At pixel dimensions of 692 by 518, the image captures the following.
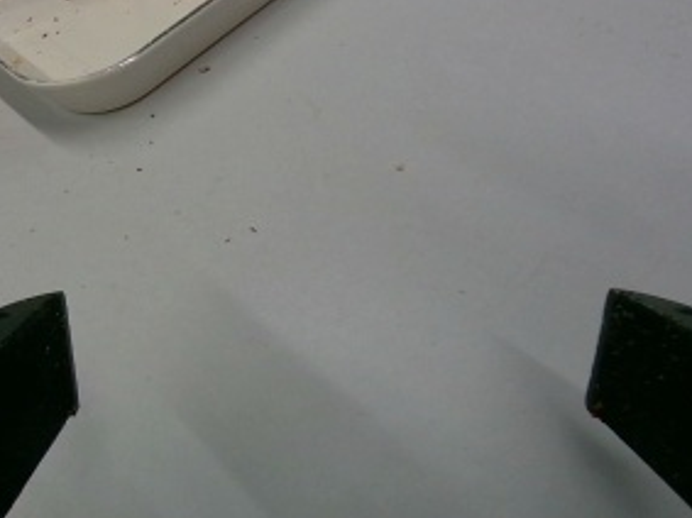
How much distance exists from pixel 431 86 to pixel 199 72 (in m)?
0.078

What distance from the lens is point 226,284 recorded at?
5.20 inches

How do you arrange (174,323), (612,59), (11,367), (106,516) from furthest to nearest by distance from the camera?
(612,59) > (174,323) > (106,516) > (11,367)

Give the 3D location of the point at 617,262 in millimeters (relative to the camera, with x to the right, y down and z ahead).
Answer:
(61, 1, 129)

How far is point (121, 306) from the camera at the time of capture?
0.131 metres

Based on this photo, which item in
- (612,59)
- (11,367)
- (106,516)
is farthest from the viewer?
(612,59)

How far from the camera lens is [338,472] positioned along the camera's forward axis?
0.107 m

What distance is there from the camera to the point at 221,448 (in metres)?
0.110

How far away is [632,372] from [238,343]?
0.078 metres

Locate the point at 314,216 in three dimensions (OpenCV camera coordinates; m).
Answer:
(-0.009, -0.011, 0.142)

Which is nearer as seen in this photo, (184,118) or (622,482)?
(622,482)

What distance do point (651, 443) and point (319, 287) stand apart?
0.240ft

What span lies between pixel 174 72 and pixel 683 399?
164mm

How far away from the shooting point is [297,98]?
0.166m

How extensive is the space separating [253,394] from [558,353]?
0.217 ft

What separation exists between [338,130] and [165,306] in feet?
0.235

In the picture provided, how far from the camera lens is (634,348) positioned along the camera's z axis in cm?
8.3

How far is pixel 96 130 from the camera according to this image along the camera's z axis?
16.7 cm

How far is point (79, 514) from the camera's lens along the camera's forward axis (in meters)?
0.104

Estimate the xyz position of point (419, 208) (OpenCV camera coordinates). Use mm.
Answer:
(18, -13, 141)

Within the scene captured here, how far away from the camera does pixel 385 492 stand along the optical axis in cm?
10.5

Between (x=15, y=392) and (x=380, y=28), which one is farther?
(x=380, y=28)

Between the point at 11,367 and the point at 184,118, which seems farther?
the point at 184,118
